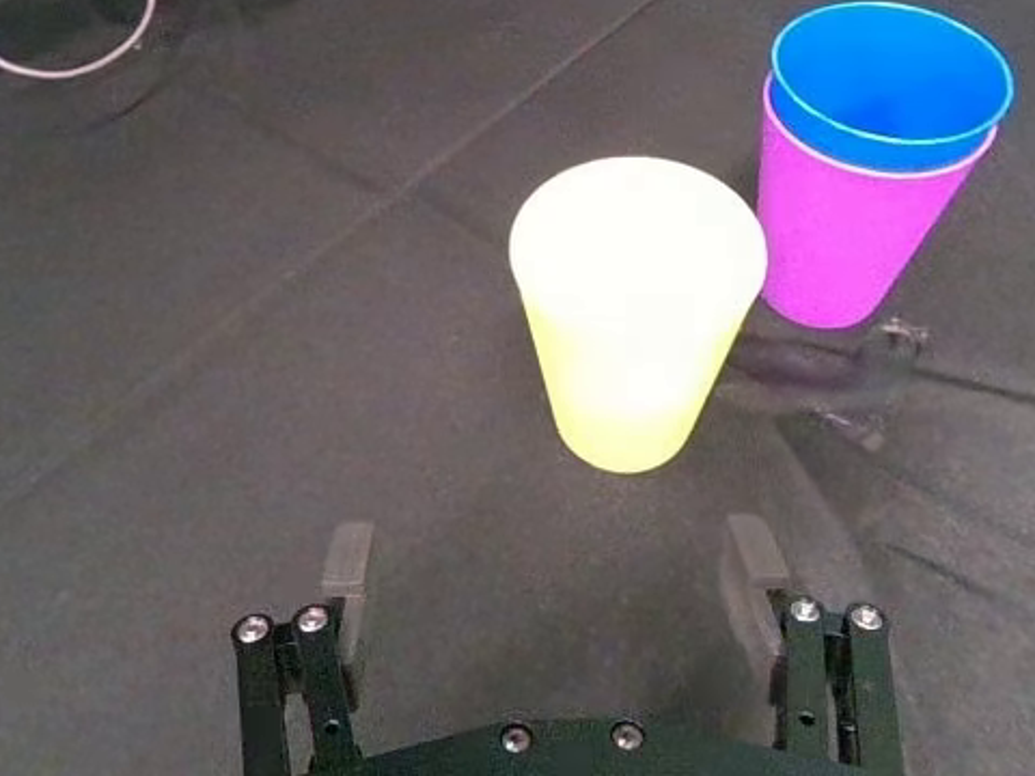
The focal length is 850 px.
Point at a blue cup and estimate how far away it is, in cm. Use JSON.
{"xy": [887, 89], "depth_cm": 27.0}
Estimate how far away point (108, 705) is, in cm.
22.9
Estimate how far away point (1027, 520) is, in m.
0.246
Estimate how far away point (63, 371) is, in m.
0.303
